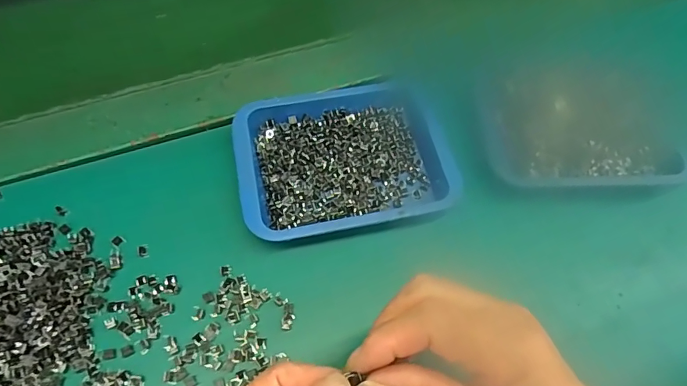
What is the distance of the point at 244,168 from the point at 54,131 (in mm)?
161

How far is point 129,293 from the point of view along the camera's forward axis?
0.304m

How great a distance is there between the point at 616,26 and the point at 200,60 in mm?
507

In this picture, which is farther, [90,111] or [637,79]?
[637,79]

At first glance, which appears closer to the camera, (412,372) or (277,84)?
(412,372)

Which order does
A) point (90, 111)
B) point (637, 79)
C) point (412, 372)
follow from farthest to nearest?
point (637, 79), point (90, 111), point (412, 372)

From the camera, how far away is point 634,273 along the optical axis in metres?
0.329

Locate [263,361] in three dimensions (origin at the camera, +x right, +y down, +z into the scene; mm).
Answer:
(-51, 107, 290)

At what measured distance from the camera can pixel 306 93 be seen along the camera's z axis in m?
0.378

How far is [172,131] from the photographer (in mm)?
361

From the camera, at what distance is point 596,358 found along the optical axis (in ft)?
1.001

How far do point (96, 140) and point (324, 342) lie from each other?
231 mm

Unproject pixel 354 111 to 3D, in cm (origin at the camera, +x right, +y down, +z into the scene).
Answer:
(0.9, -6.7, 37.4)

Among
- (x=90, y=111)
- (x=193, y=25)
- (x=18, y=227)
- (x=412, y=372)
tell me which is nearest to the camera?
(x=412, y=372)

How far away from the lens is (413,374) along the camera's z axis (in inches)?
7.54

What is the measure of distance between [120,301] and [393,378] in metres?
0.203

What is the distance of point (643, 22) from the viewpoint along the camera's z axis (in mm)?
550

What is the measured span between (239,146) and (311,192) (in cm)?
6.3

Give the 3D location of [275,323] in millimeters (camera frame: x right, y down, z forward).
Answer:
(-45, 86, 302)

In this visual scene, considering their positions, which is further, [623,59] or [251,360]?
[623,59]

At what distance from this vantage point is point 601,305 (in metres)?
0.319

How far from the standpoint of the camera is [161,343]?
11.51 inches
